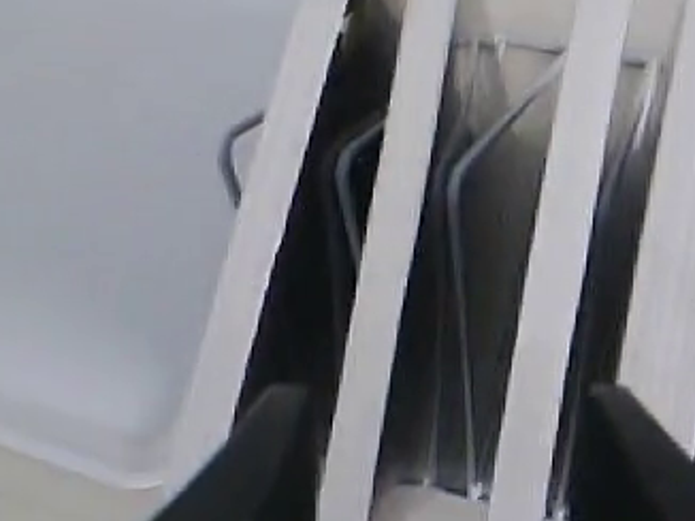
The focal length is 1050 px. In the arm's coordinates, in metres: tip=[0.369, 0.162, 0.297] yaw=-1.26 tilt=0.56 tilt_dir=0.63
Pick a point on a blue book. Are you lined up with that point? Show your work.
Blue book: at (559, 270)
Going straight down, the gripper lands at: (535, 420)
Offset right in the picture ≈ 0.005 m
Offset up in the picture ≈ 0.031 m
Picture right, in the arm's axes = (cos(yaw), sin(yaw)) = (cos(-1.26), sin(-1.26)) = (0.306, -0.952)
Picture up, in the arm's axes = (-sin(yaw), cos(yaw)) = (0.952, 0.306)
Move = offset right × picture right + offset up × picture up = 0.005 × (0.306, -0.952) + 0.031 × (0.952, 0.306) = (0.031, 0.005) m
Target = tip + move = (0.369, 0.162) + (0.031, 0.005) = (0.400, 0.167) m
Distance to move = √(0.031² + 0.005²) = 0.031 m
Lined up (within 0.02 m)? 0.031 ≥ 0.02, so no
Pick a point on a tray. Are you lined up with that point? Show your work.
Tray: at (35, 141)
Going straight down, the gripper lands at: (535, 420)
Offset right in the picture ≈ -0.244 m
Offset up in the picture ≈ 0.105 m
Picture right, in the arm's axes = (cos(yaw), sin(yaw)) = (cos(-1.26), sin(-1.26)) = (0.306, -0.952)
Picture up, in the arm's axes = (-sin(yaw), cos(yaw)) = (0.952, 0.306)
Move = offset right × picture right + offset up × picture up = -0.244 × (0.306, -0.952) + 0.105 × (0.952, 0.306) = (0.025, 0.264) m
Target = tip + move = (0.369, 0.162) + (0.025, 0.264) = (0.394, 0.426) m
Distance to move = √(0.025² + 0.264²) = 0.265 m
Lined up (within 0.02 m)? 0.265 ≥ 0.02, so no
